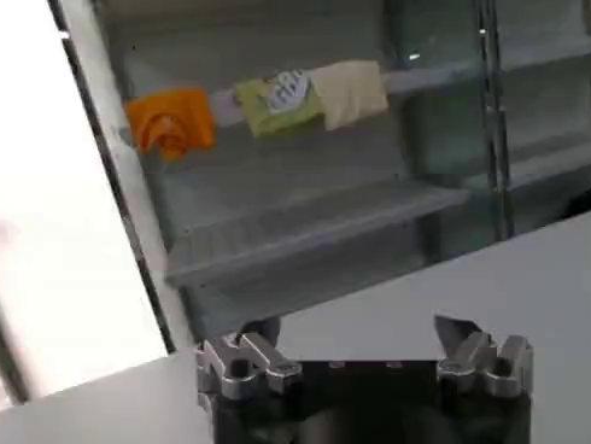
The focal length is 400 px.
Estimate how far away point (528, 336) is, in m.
0.39
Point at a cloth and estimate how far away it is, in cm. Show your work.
Location: (170, 116)
Edges: (134, 135), (211, 114)
Size in the image = √((211 - 134)² + (135 - 114)²) = 80 px
Real size ≈ 18.0 cm
Distance = focal length · real size / size in the image = 400 · 18.0 / 80 = 90.0 cm
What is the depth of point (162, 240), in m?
1.30
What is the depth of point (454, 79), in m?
1.15
